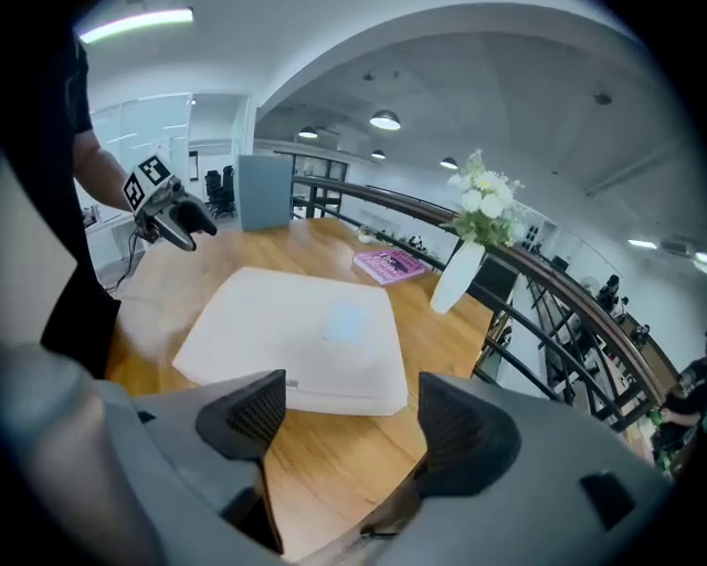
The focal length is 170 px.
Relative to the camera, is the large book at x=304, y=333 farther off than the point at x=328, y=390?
yep
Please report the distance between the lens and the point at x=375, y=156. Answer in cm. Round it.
Looks like 532 cm.
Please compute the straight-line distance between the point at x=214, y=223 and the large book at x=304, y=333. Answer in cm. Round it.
29 cm
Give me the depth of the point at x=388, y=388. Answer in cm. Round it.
Estimated at 19 cm.
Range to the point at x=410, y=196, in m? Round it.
Its depth is about 6.09 m.
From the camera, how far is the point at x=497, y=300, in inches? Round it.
Close to 22 in.
